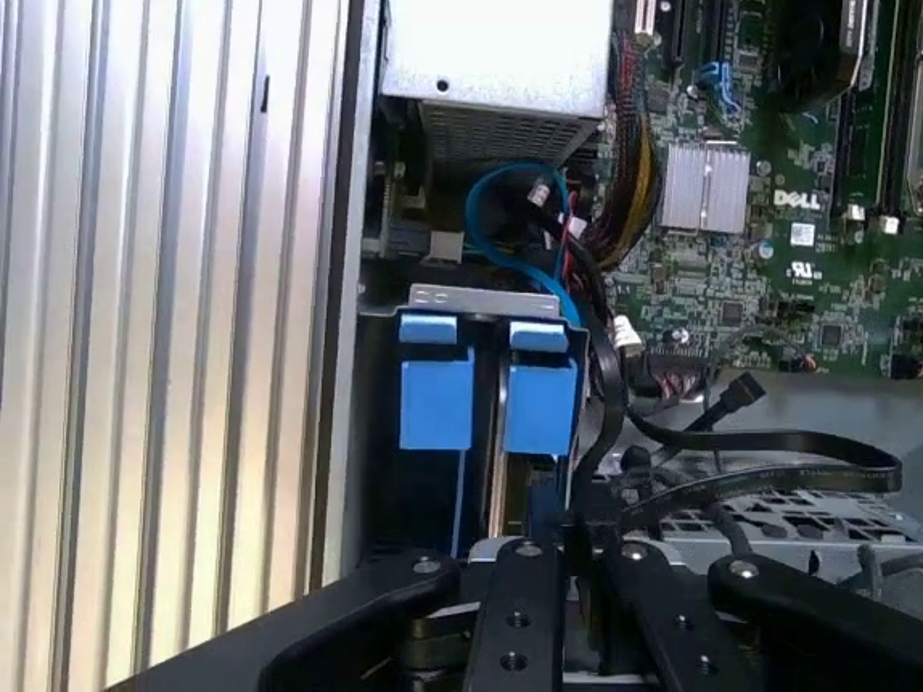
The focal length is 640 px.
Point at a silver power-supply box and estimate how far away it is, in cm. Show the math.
Location: (499, 4)
Edges: (385, 41), (610, 41)
Span in pixels = 610 − 385 = 225 px
True span ≈ 6.2 cm
Depth = focal length × true span ÷ span in pixels = 640 × 6.2 ÷ 225 = 17.6 cm
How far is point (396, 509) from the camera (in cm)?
30.4
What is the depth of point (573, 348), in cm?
19.4
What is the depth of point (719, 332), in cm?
33.5
